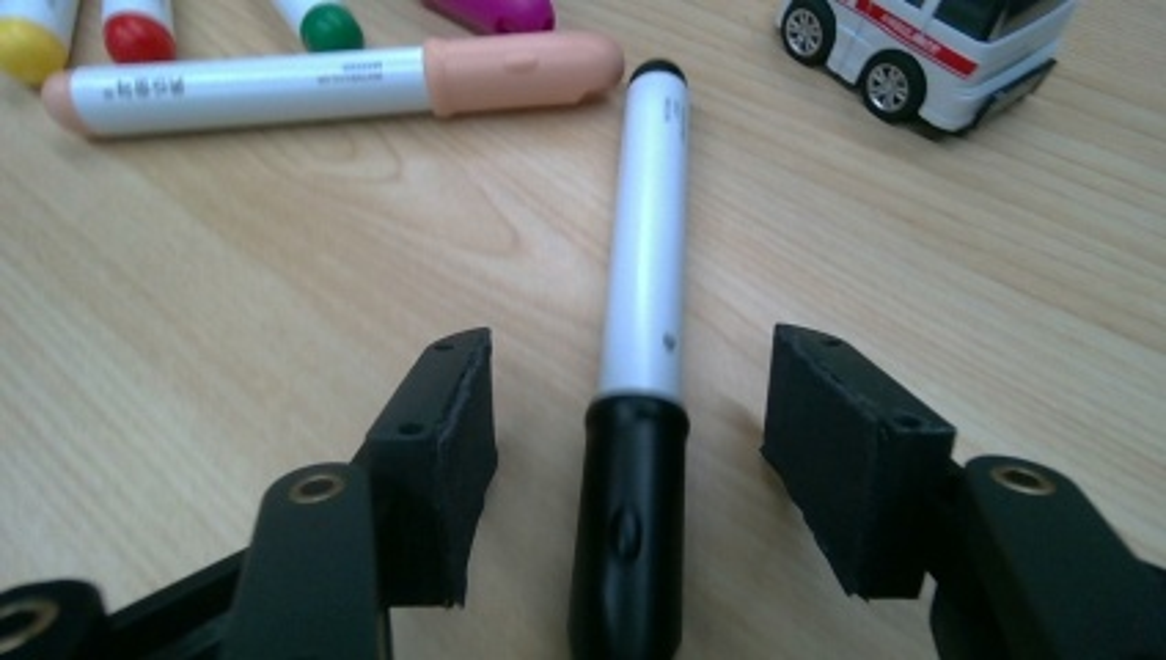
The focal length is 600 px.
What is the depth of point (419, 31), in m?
0.169
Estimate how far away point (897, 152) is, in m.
0.144
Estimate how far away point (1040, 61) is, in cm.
13.8
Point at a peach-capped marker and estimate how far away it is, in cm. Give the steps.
Location: (507, 72)
Edges: (45, 103), (622, 66)
Size in pixels = √((622 − 45)² + (103 − 66)²) = 578 px
Actual size ≈ 13.5 cm
Depth = focal length × actual size ÷ size in pixels = 600 × 13.5 ÷ 578 = 14.0 cm
